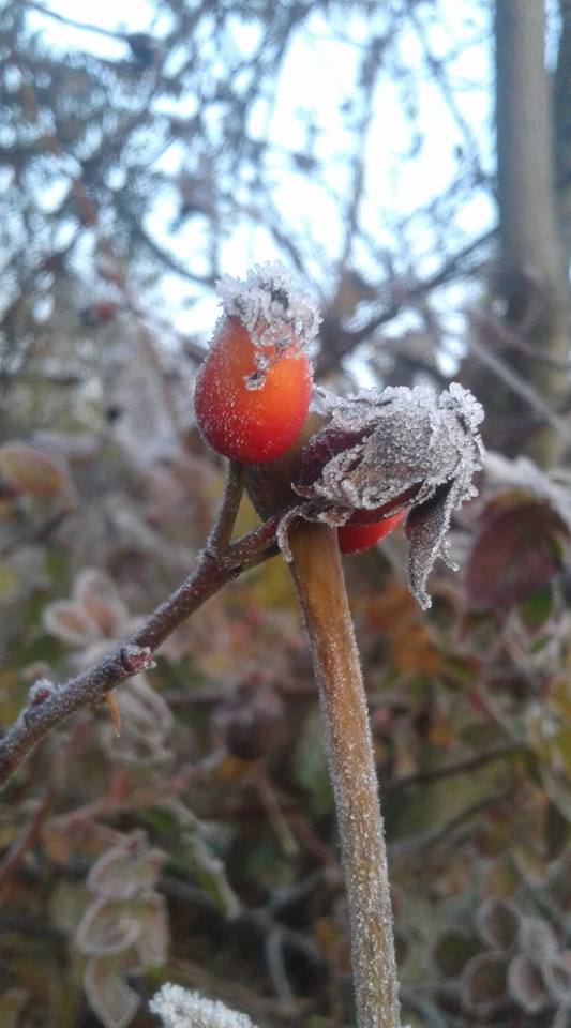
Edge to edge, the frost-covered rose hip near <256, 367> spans 11 millimetres.
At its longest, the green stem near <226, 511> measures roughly 11 millimetres.
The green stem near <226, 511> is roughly 2 millimetres across.
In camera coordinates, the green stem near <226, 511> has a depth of 157 millimetres.
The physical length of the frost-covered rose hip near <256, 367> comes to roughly 21 millimetres.
